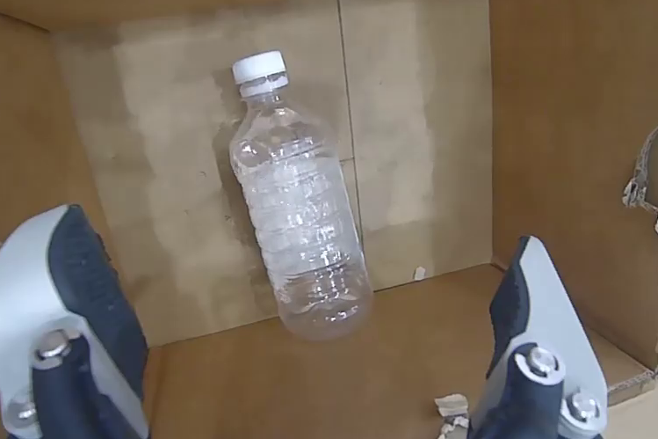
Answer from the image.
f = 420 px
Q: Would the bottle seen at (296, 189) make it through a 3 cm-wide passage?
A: nope
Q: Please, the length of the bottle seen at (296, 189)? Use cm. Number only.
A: 18.5
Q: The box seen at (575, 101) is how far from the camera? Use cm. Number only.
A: 24.3
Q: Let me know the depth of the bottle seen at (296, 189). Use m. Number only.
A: 0.256
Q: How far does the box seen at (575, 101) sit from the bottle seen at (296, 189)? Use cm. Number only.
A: 17.3
